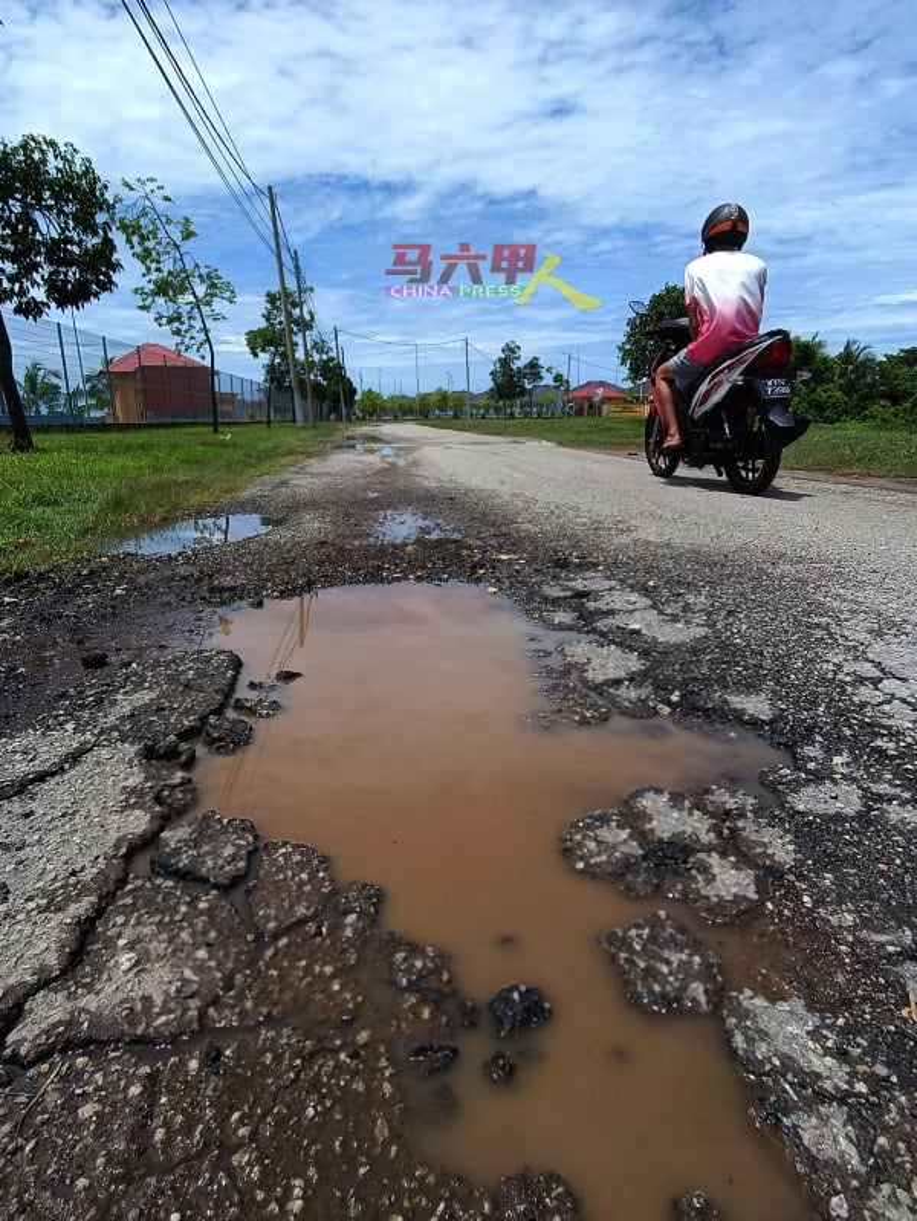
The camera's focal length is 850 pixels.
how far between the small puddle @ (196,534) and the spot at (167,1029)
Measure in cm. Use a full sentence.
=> The estimated distance from the spot at (167,1029) to the small puddle @ (196,534) is 328.3 cm.
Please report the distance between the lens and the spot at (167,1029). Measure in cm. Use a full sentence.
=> The distance from the camera to the spot at (167,1029) is 170.3 cm.
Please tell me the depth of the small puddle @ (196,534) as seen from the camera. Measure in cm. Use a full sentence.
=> Relative to the camera, the small puddle @ (196,534) sits at a depth of 462.1 cm.
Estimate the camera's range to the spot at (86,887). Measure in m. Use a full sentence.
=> The camera sees the spot at (86,887) at a depth of 1.915 m.
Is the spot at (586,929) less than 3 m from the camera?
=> Yes
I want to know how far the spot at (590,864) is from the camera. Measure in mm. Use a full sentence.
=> Seen from the camera, the spot at (590,864) lies at a depth of 1996 mm.
